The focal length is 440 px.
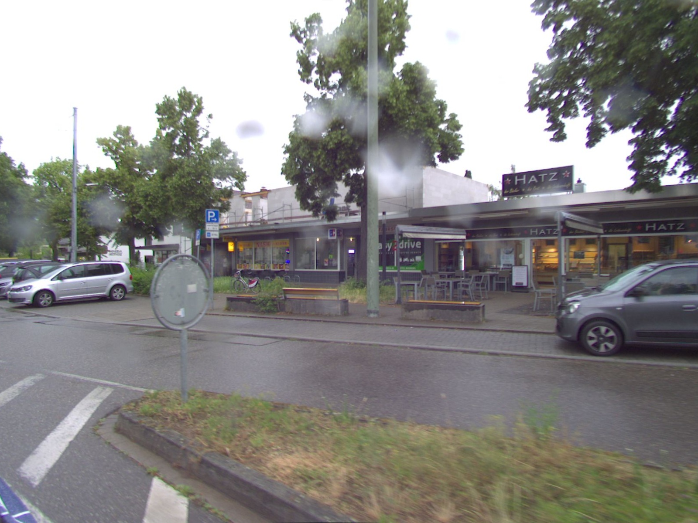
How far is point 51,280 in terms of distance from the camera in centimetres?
1589

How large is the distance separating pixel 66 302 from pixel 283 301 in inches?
378

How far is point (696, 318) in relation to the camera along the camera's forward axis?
683cm

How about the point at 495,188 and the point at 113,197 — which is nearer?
the point at 113,197

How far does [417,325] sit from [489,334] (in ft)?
5.54

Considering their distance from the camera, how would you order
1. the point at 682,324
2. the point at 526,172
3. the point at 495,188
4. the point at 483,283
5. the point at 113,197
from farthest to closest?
the point at 495,188, the point at 113,197, the point at 483,283, the point at 526,172, the point at 682,324

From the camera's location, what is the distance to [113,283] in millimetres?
17588

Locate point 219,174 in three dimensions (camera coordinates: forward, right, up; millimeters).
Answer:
(24326, -7333, 4772)

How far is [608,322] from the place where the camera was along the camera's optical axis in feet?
23.8

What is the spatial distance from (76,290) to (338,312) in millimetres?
11240

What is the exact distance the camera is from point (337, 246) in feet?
87.5

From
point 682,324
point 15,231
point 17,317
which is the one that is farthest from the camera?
point 15,231

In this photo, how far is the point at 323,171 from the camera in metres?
16.7

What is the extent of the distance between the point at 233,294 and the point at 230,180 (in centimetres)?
777

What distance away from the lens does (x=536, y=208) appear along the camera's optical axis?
1827 centimetres

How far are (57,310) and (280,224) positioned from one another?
47.5ft

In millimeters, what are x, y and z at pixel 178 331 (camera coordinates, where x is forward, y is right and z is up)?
(10615, -4221, -1677)

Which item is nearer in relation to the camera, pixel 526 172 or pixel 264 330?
pixel 264 330

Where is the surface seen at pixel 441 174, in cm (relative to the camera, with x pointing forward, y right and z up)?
(2393, 501, 460)

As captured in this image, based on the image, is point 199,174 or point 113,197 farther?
point 113,197

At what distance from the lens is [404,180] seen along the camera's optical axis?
913 inches

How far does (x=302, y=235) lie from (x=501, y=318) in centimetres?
1894

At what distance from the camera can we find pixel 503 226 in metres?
20.3
